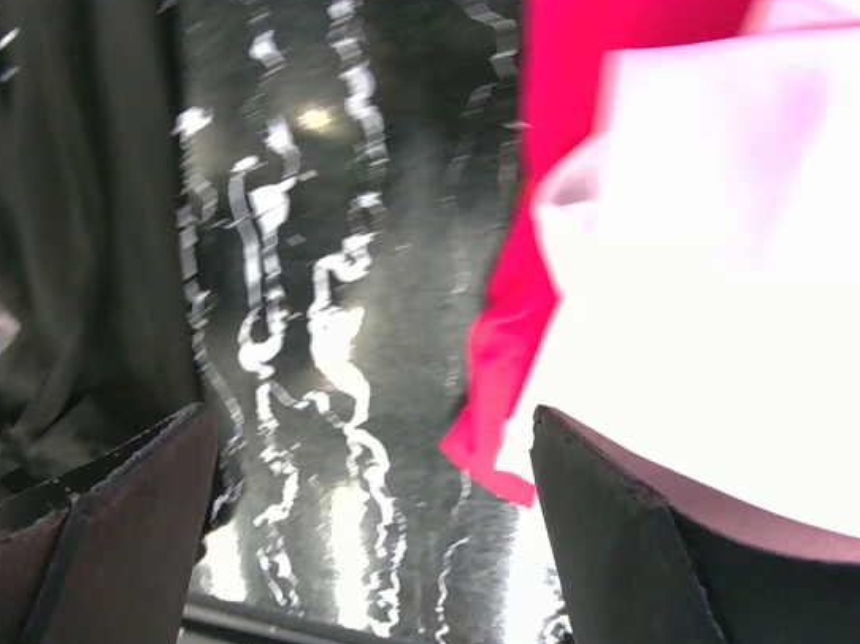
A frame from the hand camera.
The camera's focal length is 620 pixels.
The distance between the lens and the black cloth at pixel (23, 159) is 283 mm.
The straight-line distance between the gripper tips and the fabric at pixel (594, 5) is 131 mm.
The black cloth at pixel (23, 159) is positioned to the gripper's left.
